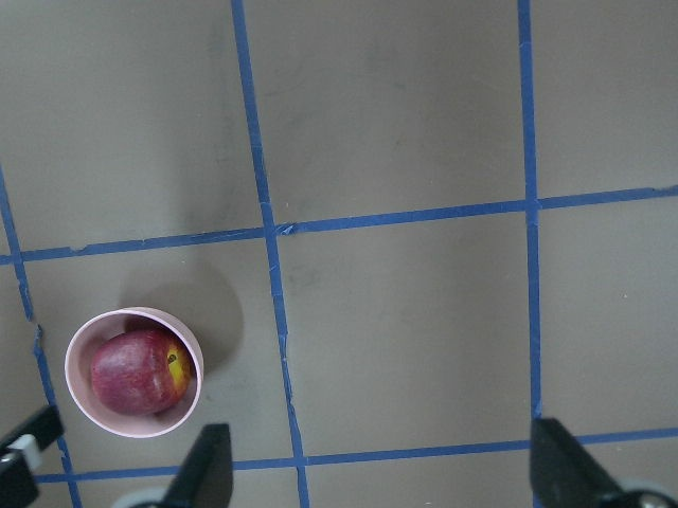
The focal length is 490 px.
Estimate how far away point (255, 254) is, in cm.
45.5
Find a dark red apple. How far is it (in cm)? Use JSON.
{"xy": [142, 365], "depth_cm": 41.2}
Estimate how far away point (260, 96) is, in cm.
42.6
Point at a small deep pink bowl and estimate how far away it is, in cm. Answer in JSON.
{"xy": [111, 323], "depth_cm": 43.5}
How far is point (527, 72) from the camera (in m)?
0.41
